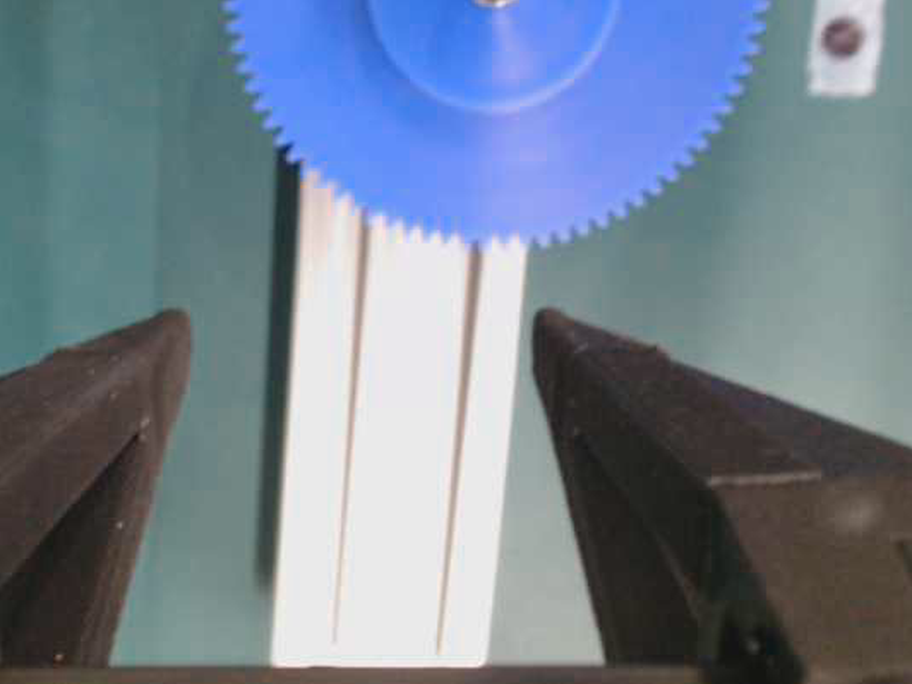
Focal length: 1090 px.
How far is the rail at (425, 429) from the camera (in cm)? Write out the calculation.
Actual span ≈ 6.8 cm
Opposite edges: (286, 421), (510, 435)
Span in the image = √((510 − 286)² + (435 − 421)²) = 224 px
Depth = focal length × actual span ÷ span in the image = 1090 × 6.8 ÷ 224 = 33.1 cm
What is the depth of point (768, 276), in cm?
33.4
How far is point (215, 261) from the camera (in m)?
0.344
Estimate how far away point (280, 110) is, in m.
0.254
